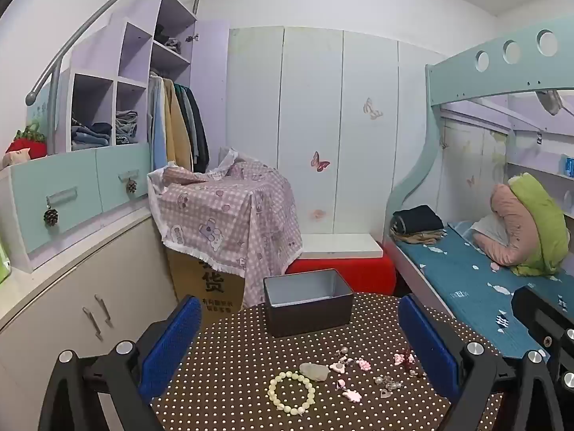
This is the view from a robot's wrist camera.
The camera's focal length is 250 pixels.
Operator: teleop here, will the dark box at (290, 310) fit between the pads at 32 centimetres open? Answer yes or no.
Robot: Yes.
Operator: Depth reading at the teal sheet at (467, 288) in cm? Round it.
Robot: About 95 centimetres.
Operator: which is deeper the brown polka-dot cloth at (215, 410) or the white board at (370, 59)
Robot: The white board.
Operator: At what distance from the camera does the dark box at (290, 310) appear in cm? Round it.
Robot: About 37 centimetres.
